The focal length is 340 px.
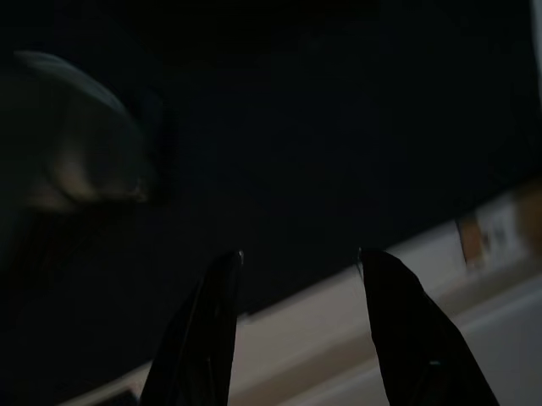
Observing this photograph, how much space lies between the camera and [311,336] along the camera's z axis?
607 mm

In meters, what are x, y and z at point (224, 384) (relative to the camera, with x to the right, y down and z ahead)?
(-0.010, 0.042, 0.075)

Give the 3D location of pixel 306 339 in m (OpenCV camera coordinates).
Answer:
(0.063, 0.255, 0.609)

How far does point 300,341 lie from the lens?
608mm

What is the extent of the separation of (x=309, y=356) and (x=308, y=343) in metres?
0.032

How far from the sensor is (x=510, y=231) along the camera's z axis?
617 millimetres

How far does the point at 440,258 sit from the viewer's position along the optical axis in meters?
0.607

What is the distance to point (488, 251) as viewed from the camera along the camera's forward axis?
0.620m

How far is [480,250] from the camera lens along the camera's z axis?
0.617m

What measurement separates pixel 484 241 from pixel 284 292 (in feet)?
1.224

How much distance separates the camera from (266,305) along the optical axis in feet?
1.888

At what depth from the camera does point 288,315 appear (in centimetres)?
58.6

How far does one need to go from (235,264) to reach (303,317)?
536 millimetres

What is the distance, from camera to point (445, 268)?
61.4 cm

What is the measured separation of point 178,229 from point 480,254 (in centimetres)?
53.3

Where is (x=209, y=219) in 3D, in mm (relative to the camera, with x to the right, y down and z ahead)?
(-94, 34, 521)
